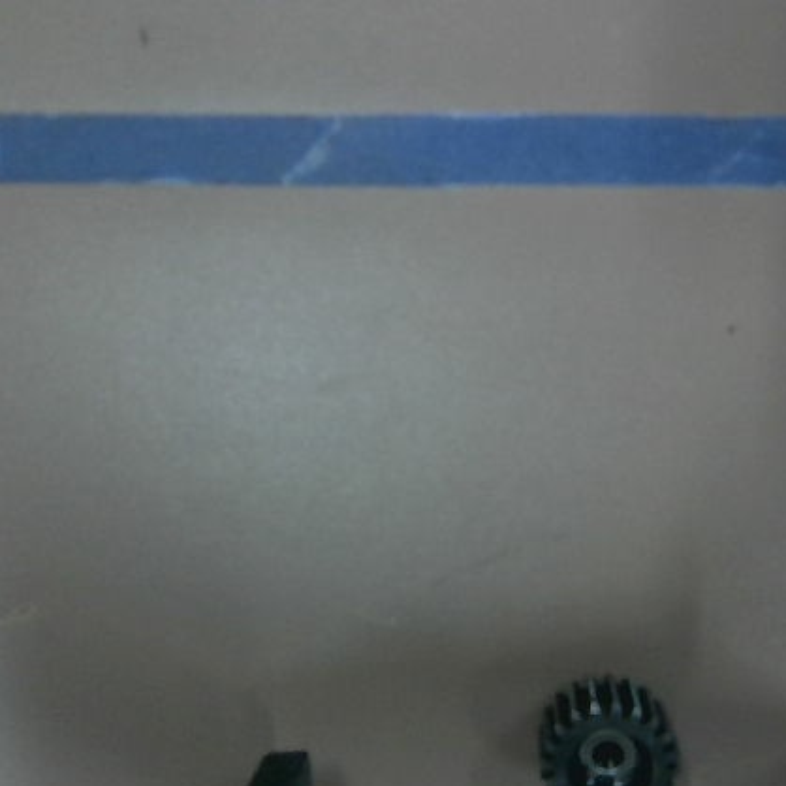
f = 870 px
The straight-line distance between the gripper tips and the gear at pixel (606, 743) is 2.4 centimetres.
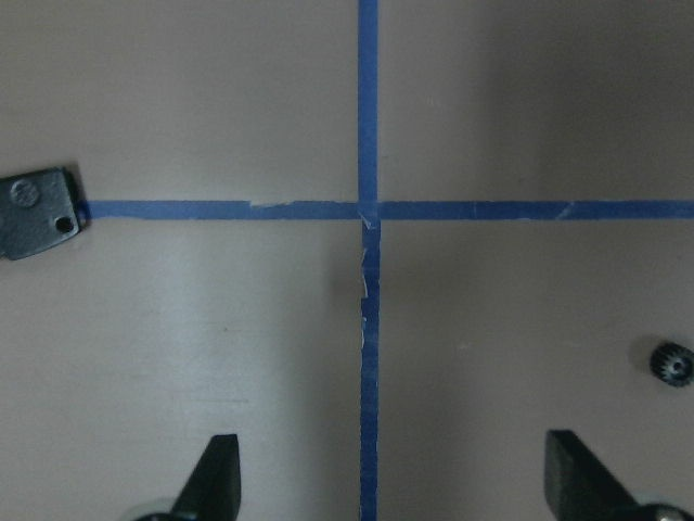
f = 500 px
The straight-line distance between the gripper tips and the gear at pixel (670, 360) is 19.7 centimetres.
